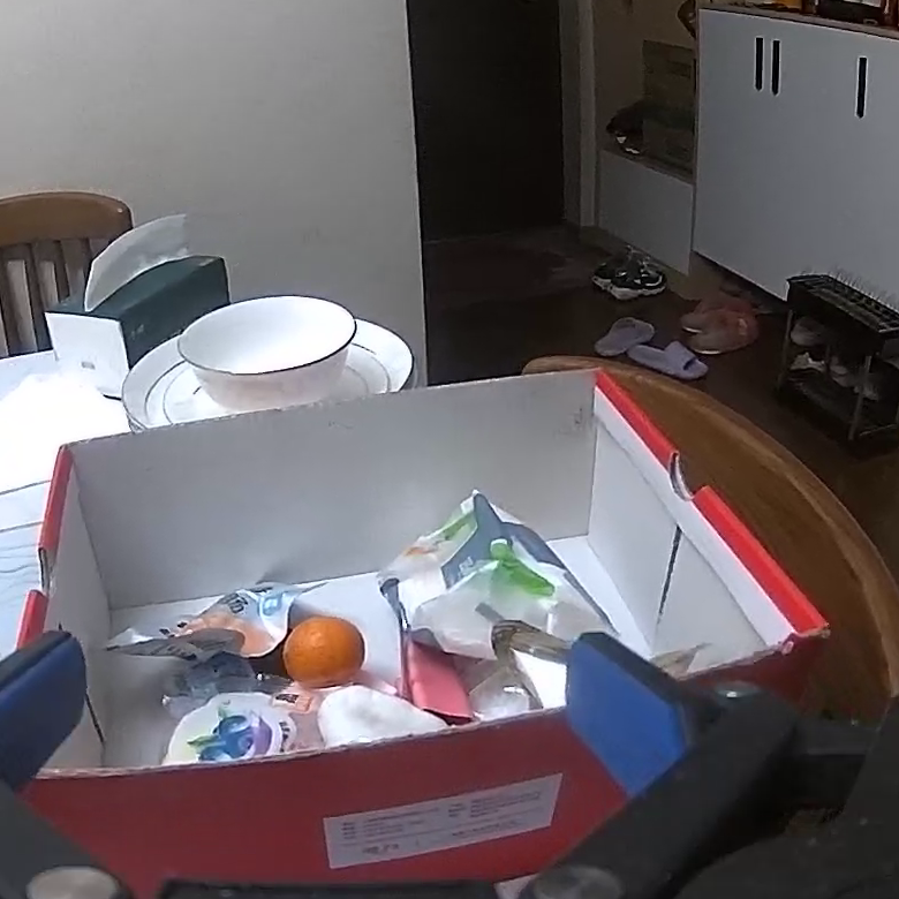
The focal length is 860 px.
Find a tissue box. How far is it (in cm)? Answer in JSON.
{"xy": [95, 345], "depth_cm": 65.7}
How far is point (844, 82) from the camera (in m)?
1.677
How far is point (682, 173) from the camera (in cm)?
248.8
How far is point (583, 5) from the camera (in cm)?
269.3
